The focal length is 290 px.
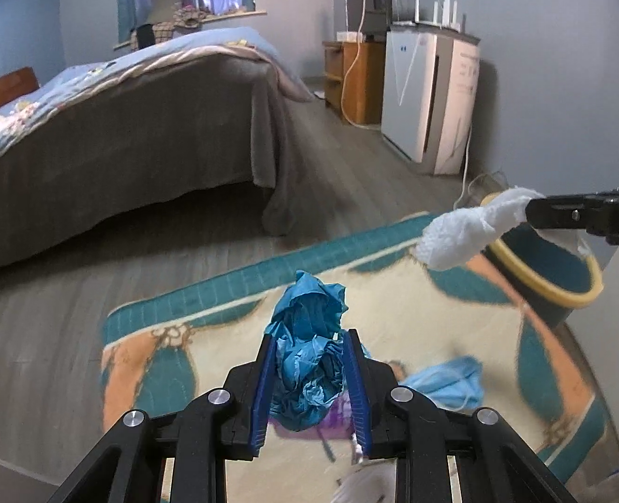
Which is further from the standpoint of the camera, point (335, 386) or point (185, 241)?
point (185, 241)

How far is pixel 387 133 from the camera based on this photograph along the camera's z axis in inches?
48.22

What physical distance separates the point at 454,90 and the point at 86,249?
139.8 centimetres

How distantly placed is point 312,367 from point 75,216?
91.9 centimetres

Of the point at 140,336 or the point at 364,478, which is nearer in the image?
the point at 364,478

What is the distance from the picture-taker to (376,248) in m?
0.369

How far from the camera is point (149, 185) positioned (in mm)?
666

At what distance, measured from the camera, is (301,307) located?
12.2 centimetres

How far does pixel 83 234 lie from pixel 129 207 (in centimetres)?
37.1

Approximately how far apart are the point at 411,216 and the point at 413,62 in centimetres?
79.3

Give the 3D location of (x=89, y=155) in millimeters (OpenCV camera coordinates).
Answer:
(-586, -269, 575)

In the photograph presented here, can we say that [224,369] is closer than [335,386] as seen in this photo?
No

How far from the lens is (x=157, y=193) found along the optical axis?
686 mm

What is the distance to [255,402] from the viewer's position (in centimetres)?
7.1

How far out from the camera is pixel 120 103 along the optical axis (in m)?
0.533

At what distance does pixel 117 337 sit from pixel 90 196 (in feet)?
1.971

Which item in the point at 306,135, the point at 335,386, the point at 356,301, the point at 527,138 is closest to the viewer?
the point at 335,386

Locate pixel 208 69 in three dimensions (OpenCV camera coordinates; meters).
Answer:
(-0.233, -0.427, 0.542)

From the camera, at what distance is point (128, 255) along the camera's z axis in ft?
2.423

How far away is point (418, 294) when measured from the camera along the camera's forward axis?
32.1cm

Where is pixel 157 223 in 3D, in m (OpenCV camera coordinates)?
(-0.493, -0.097, 0.844)

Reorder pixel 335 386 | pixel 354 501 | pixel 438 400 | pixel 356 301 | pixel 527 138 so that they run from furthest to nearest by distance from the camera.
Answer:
pixel 527 138 > pixel 356 301 > pixel 438 400 > pixel 354 501 > pixel 335 386

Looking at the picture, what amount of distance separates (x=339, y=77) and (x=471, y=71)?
2.710 ft
